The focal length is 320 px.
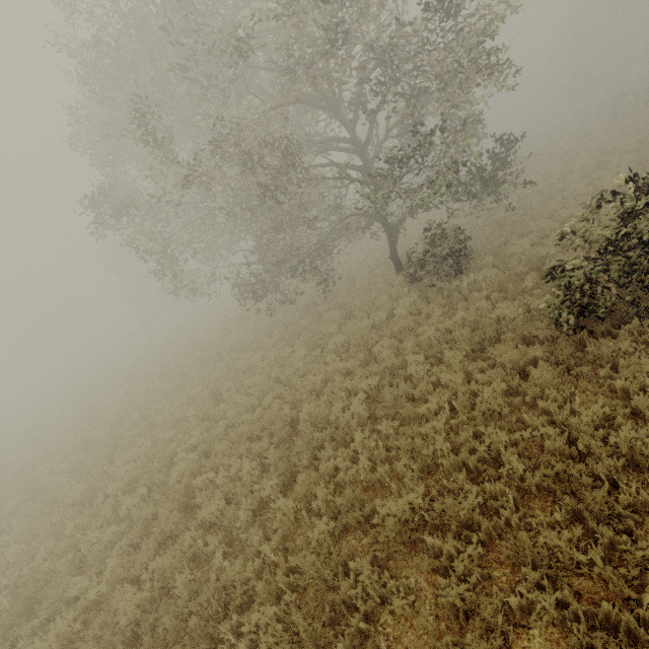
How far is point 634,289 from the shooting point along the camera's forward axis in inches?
268

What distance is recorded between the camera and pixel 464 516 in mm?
4605

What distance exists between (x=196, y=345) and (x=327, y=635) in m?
21.5

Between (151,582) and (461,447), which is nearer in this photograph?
(461,447)

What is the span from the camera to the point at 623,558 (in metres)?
3.61

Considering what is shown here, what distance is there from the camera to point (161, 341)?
3056 centimetres

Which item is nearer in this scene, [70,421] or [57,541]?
[57,541]

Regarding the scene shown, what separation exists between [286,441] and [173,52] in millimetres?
16448

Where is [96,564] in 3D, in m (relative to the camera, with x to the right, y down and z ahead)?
(-5.19, 5.47, 7.39)

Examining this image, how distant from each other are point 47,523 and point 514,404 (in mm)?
13790

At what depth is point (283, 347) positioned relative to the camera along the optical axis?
14.6 metres

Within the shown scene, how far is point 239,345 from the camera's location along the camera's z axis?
18.0m

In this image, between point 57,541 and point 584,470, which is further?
point 57,541

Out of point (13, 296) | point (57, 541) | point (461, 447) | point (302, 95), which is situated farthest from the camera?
point (13, 296)

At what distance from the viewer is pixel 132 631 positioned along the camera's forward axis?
18.7 feet

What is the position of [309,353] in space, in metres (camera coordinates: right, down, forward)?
(-0.58, 1.13, 12.73)

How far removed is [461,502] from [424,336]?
498 cm

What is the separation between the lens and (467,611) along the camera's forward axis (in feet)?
13.0

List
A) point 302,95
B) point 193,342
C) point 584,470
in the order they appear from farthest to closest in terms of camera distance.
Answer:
point 193,342 → point 302,95 → point 584,470

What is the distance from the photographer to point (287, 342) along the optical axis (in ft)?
48.3
